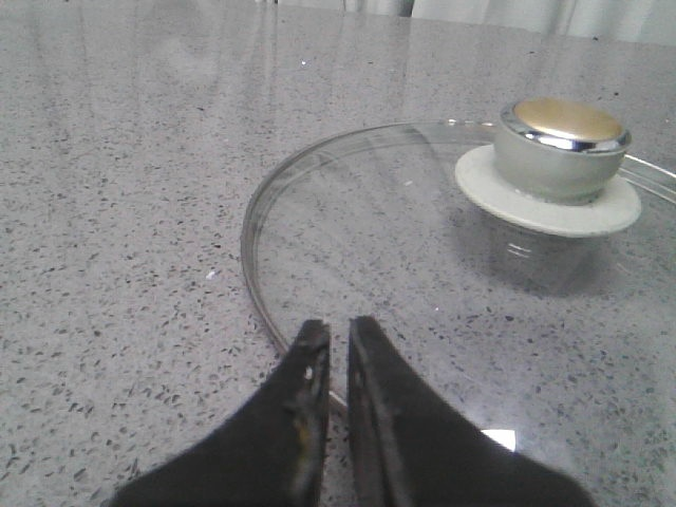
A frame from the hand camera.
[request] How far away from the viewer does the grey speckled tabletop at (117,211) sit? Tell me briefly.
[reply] Roughly 0.233 m.
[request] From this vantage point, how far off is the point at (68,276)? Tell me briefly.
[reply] Approximately 0.195 m.
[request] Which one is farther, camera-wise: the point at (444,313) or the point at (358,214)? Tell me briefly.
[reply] The point at (358,214), by depth.
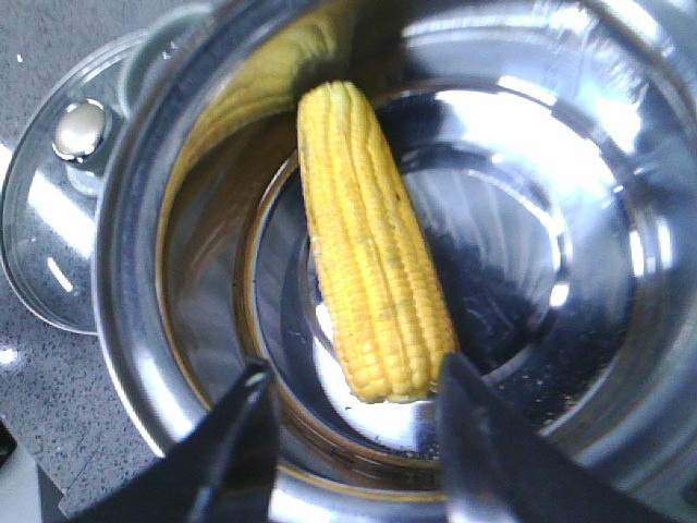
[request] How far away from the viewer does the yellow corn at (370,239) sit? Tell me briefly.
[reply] Roughly 0.217 m.
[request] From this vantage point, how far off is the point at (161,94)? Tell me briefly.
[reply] Approximately 0.226 m.
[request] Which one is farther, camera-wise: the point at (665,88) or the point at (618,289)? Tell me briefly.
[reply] The point at (618,289), by depth.
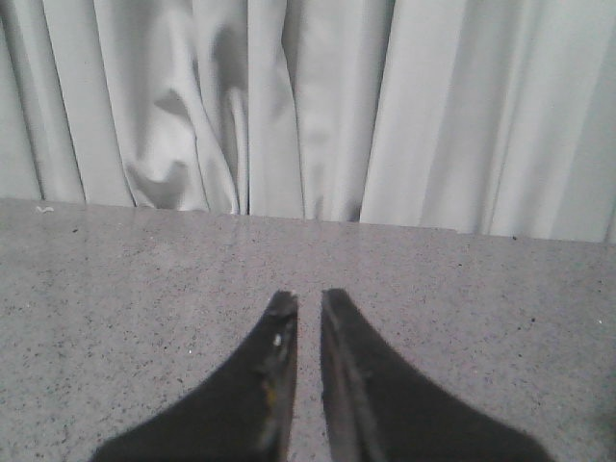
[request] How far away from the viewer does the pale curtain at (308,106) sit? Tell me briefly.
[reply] Roughly 0.616 m.
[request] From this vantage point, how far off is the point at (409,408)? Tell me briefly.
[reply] Approximately 0.063 m.
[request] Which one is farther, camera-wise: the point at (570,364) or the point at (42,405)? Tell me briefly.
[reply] The point at (570,364), by depth.
